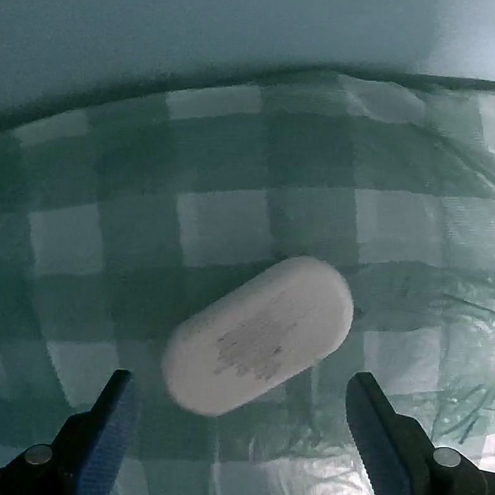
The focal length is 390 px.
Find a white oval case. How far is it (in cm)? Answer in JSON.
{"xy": [257, 335], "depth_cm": 12.9}
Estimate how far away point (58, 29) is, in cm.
10.9
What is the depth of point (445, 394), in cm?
15.5
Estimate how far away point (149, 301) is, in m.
0.157
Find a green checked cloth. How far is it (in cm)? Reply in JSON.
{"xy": [477, 265], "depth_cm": 14.6}
